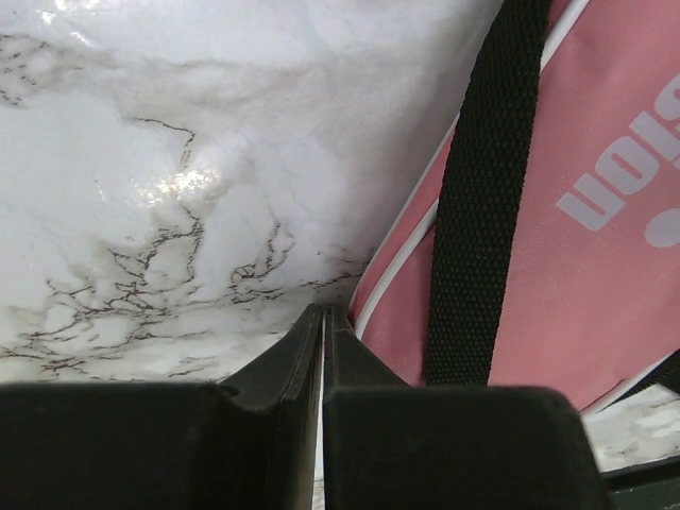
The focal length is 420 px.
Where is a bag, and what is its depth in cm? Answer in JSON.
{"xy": [550, 257], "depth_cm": 11.9}
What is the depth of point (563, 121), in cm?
10.4
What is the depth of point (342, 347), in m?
0.102
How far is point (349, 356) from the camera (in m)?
0.096
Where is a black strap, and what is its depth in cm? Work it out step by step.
Pixel: (482, 185)
Edges: (443, 184), (519, 197)
Span in pixels = sqrt((519 - 443)^2 + (197 - 184)^2) = 77 px
Real span: about 2.0 cm
Distance = focal length * real span / span in pixels = 420 * 2.0 / 77 = 10.9 cm
